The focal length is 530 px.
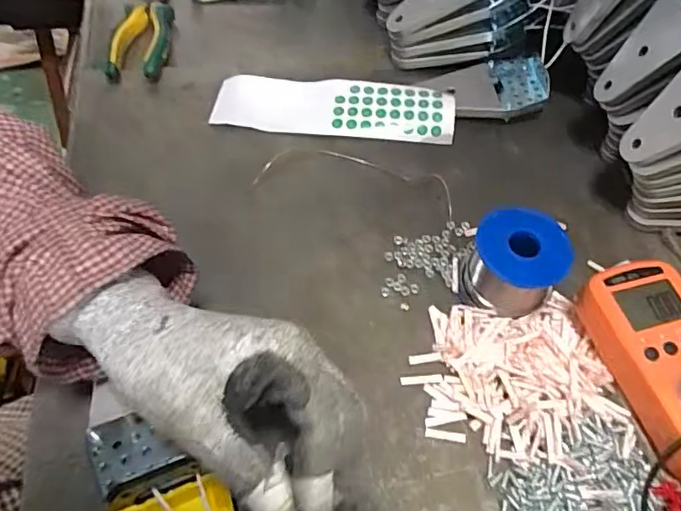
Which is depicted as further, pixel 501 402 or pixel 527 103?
pixel 527 103

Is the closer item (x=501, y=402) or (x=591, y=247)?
(x=501, y=402)

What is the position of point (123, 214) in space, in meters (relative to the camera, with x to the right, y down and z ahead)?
(-0.119, -0.024, 0.307)

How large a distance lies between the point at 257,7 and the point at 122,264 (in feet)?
1.412

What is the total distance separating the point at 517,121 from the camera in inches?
20.14

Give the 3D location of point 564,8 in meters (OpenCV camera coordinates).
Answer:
(0.217, -0.239, 0.482)

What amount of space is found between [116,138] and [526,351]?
15.03 inches

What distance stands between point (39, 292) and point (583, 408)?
1.035 feet

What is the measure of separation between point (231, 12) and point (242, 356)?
478 millimetres

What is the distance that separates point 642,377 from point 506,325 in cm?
9.4

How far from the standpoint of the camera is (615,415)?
0.330m

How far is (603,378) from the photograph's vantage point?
0.338 m

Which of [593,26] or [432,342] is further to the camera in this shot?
[593,26]

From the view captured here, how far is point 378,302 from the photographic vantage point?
0.398 meters

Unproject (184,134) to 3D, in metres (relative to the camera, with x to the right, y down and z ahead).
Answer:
(-0.136, -0.108, 0.477)

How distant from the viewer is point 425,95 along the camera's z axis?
18.89 inches

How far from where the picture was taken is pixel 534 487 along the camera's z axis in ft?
1.071

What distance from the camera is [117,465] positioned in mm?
313

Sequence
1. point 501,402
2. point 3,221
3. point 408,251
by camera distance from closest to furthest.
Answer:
point 3,221 → point 501,402 → point 408,251

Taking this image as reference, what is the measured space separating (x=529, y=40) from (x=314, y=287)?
1.165 feet

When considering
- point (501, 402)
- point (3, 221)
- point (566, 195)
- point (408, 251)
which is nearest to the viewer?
point (3, 221)

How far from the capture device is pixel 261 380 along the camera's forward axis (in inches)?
9.58

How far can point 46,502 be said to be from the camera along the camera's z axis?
0.324m
